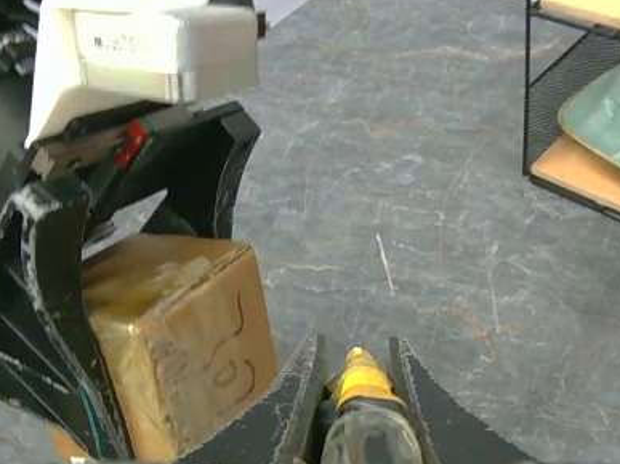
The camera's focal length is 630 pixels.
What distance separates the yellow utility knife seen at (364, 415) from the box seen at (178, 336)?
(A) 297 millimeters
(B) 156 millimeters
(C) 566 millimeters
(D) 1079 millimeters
(B)
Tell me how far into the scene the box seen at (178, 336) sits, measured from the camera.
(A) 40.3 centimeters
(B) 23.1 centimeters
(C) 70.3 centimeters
(B)
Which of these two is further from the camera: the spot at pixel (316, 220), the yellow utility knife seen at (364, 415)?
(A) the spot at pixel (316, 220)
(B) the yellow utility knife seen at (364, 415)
(A)
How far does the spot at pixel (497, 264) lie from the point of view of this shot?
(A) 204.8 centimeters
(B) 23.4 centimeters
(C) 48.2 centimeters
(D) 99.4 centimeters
(C)
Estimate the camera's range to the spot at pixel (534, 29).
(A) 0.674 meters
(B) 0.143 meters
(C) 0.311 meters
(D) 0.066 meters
(A)
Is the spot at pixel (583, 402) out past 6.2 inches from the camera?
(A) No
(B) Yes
(B)
